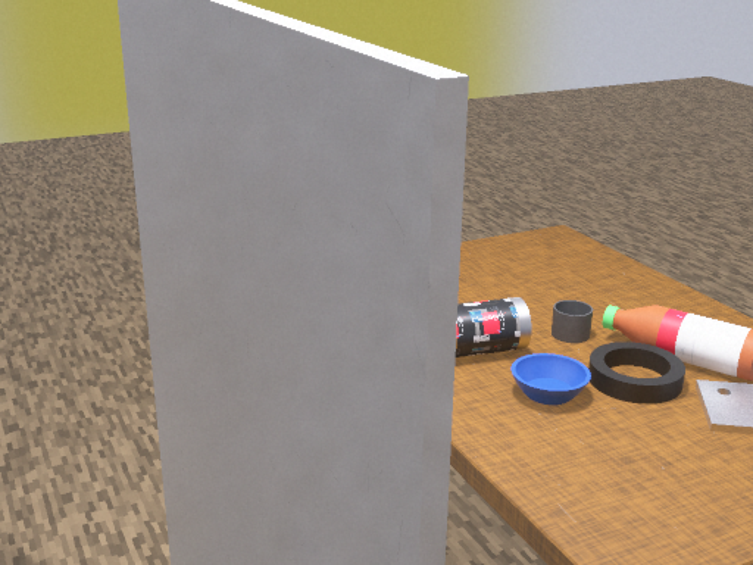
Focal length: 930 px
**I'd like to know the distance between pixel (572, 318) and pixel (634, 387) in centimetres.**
15.5 cm

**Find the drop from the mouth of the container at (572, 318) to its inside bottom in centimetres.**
3.6 cm

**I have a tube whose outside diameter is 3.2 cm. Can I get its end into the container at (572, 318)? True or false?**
true

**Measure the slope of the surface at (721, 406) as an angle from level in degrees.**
0°

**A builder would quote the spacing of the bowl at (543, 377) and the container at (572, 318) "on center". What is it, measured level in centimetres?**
16.3 cm

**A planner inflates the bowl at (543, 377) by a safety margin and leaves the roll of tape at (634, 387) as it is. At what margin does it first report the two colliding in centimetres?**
1.4 cm

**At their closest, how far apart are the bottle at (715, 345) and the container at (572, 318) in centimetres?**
1.4 cm

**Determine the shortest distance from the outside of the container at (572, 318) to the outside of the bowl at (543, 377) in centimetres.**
9.4 cm

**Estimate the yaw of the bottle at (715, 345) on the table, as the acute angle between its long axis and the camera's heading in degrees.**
55°

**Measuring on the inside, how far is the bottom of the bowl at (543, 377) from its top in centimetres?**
2.3 cm

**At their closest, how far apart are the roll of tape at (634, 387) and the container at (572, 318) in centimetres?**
5.3 cm

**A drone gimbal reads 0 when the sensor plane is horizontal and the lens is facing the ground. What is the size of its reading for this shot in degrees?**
67°

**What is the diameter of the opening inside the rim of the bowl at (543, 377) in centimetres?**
8.0 cm

